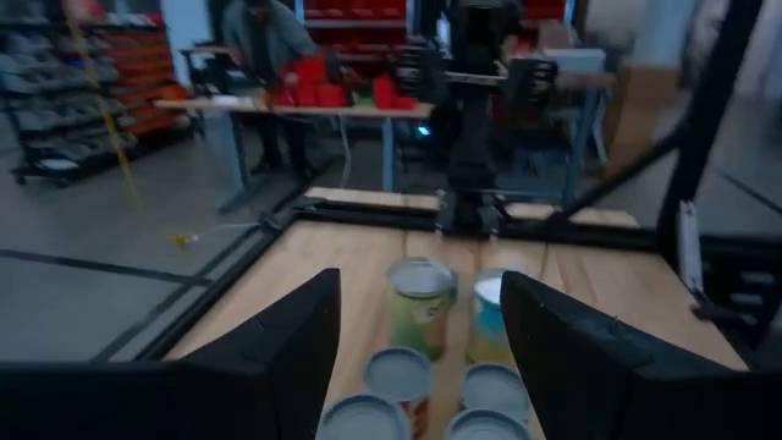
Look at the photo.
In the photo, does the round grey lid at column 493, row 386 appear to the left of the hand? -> no
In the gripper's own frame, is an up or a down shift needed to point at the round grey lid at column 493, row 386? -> down
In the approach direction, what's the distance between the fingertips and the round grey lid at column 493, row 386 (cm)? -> 18.1 cm
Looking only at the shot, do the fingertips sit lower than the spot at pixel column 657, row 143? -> yes
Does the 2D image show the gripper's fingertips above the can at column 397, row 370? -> yes
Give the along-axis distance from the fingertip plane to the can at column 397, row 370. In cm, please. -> 19.7 cm
